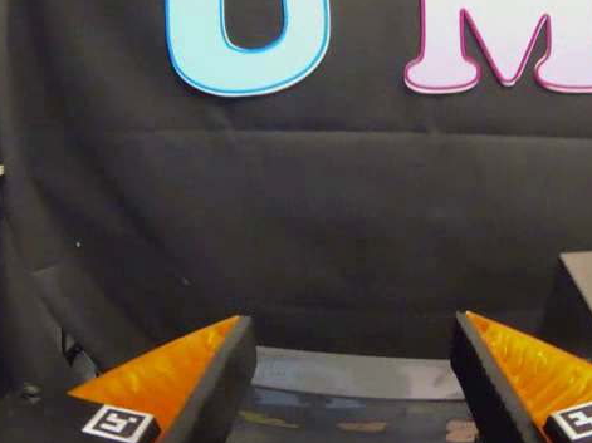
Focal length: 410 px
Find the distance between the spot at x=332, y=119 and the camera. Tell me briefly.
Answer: Maybe 0.255 metres.
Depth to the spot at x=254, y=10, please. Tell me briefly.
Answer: Roughly 0.234 metres from the viewpoint.
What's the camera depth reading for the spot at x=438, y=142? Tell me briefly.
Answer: The spot at x=438, y=142 sits about 0.245 metres away.
